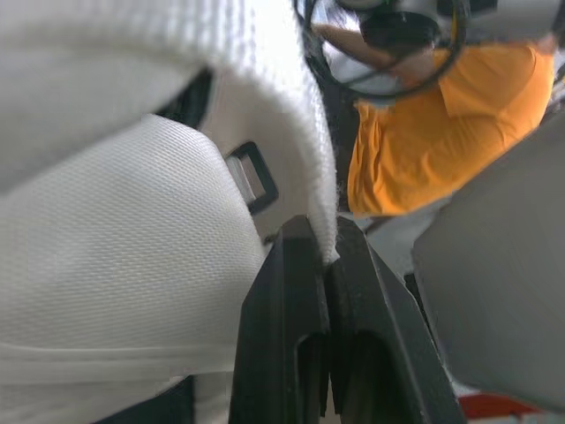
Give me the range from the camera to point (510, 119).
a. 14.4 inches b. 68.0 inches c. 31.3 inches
c
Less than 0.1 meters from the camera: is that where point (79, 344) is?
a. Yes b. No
a
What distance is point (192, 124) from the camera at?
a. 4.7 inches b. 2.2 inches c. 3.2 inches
a
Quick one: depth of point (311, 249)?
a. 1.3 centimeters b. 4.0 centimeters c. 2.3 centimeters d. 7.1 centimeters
d
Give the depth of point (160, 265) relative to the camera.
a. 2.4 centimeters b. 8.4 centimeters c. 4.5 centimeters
b
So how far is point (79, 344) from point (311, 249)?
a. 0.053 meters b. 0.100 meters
a
